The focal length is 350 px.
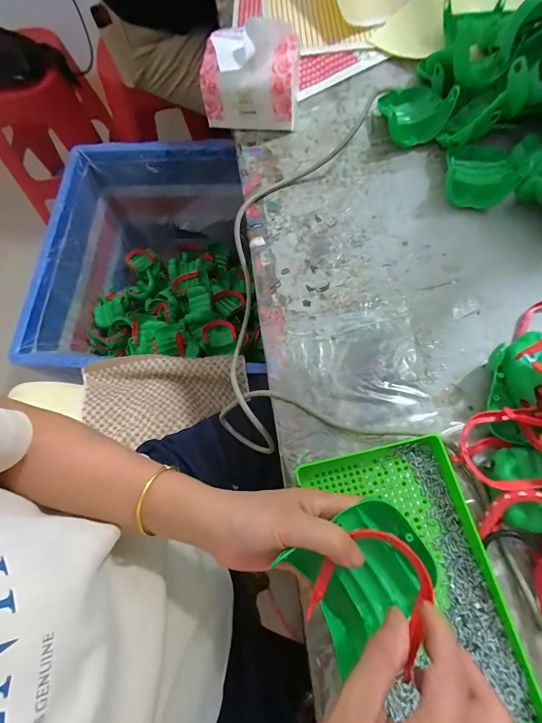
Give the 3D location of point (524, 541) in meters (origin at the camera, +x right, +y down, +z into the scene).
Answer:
(0.252, 0.179, 0.347)

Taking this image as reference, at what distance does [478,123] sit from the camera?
0.438 metres

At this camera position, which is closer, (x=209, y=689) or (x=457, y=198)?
(x=209, y=689)

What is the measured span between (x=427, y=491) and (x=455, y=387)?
0.124 meters

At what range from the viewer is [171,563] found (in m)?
0.343

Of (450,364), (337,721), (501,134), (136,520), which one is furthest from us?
(501,134)

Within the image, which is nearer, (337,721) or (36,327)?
(337,721)

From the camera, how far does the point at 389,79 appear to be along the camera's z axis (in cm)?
52.9

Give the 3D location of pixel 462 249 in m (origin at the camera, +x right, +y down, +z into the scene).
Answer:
(0.248, -0.145, 0.453)

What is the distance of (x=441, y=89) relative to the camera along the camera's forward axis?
1.569 feet

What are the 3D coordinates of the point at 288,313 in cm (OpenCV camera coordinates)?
(2.2, -6.1, 44.1)

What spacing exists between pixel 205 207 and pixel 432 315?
78.8cm

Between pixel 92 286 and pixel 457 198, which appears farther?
pixel 92 286

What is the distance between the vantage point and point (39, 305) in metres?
0.799

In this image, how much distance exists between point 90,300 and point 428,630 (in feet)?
3.425

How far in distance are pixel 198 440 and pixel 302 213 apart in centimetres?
37.4

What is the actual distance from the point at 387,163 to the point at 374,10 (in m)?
0.245

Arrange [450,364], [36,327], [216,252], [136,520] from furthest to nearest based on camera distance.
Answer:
1. [216,252]
2. [36,327]
3. [450,364]
4. [136,520]

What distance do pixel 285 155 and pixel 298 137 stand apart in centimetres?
3.7

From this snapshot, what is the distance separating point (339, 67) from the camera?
0.540 m

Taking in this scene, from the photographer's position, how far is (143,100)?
1.013m

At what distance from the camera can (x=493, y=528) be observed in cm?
33.4

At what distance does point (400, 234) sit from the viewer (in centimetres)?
46.0
